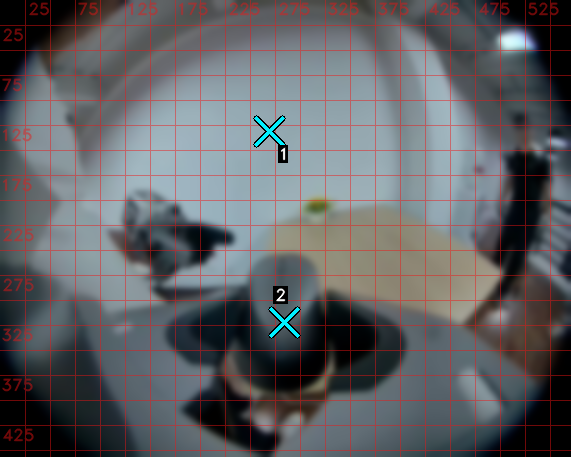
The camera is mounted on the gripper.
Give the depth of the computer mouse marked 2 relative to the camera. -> 0.072 m
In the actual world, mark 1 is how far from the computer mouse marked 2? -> 1.038 m
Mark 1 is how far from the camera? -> 0.817 m
